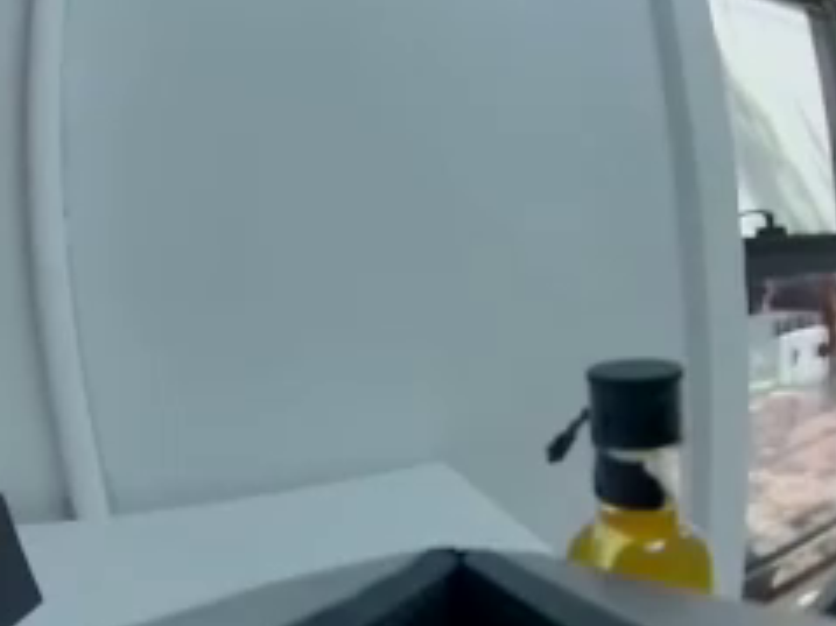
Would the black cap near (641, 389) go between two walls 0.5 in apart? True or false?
false
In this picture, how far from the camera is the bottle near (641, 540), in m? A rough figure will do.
Looks like 0.16 m.
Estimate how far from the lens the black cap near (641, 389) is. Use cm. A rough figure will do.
I'd say 16 cm.
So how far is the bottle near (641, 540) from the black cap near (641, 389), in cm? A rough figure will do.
Looks like 5 cm.
